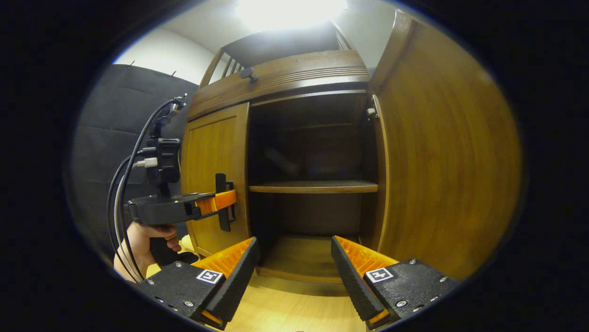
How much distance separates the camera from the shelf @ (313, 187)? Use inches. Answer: About 10.9 in
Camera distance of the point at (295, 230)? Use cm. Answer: About 64.8 cm
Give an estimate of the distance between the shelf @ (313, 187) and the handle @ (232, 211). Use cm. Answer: About 19.2 cm
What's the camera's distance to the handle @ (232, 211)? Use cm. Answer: About 30.6 cm
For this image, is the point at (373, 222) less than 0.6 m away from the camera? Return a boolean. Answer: True
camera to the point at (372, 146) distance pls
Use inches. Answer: About 11.3 in
